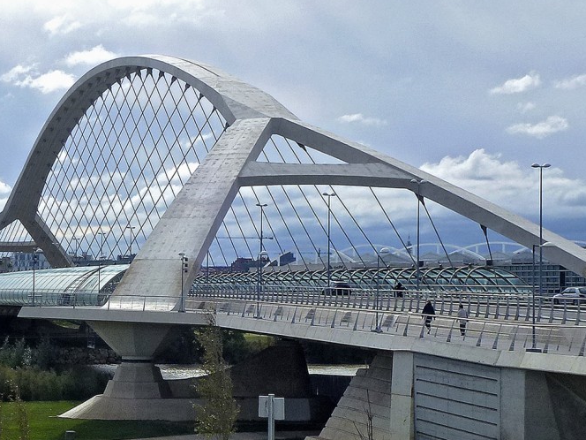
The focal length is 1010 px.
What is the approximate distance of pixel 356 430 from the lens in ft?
120

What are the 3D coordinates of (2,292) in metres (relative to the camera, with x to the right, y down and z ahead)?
(-20.53, 5.14, 71.34)

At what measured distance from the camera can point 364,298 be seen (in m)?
44.9

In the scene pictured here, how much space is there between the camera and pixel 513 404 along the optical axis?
26875 mm

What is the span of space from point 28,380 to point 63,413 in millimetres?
4531

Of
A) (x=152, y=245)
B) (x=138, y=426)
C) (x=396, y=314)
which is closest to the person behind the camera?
(x=396, y=314)

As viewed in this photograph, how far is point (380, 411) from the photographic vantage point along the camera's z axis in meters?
35.7

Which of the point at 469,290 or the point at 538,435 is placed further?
the point at 469,290

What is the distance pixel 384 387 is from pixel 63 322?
4557 cm

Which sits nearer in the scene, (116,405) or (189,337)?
(116,405)

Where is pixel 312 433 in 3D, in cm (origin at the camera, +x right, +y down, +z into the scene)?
(94, 1004, 4741)

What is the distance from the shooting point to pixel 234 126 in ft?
230

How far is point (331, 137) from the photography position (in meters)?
68.0

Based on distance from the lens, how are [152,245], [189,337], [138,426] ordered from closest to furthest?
[138,426]
[152,245]
[189,337]

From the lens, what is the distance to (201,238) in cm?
5615

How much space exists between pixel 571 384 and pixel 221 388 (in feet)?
35.4

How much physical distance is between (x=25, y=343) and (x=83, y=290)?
1366 centimetres

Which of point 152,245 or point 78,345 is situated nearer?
point 152,245

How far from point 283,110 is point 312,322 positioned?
113 feet

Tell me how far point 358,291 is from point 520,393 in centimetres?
1916

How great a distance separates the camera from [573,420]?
85.4ft

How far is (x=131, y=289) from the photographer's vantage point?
54018mm

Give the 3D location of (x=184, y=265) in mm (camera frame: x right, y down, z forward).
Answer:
(-5706, 2380, 52975)
